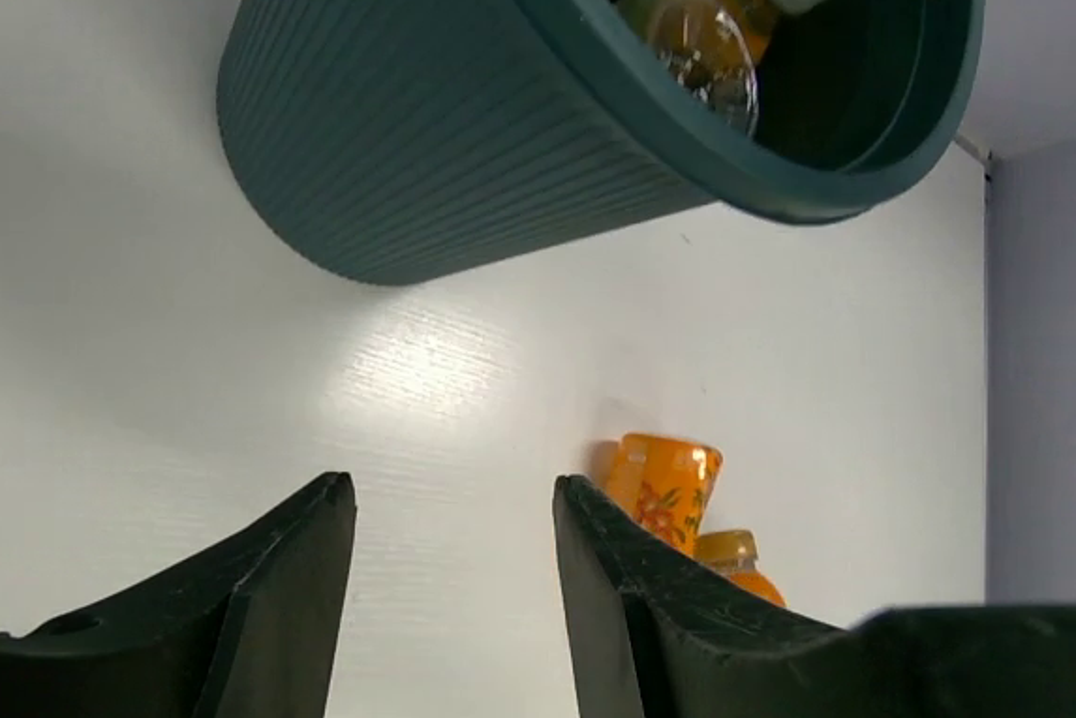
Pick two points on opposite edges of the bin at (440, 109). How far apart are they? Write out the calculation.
True span ≈ 29.5 cm
Edge pixels: (218, 114), (960, 114)
Apparent span = 960 − 218 = 742 px
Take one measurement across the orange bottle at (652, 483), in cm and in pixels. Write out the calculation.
True span ≈ 5.8 cm
Edge pixels: (610, 469), (706, 503)
Apparent span = √((706 − 610)² + (503 − 469)²) = 102 px
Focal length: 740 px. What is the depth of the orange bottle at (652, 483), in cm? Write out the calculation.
Depth = focal length × true span ÷ apparent span = 740 × 5.8 ÷ 102 = 42.1 cm
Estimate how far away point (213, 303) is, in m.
0.340
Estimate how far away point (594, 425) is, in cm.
46.0
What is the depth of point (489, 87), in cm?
18.7
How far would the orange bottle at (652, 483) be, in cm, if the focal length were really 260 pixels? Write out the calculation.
Depth = focal length × true span ÷ apparent span = 260 × 5.8 ÷ 102 = 14.8 cm
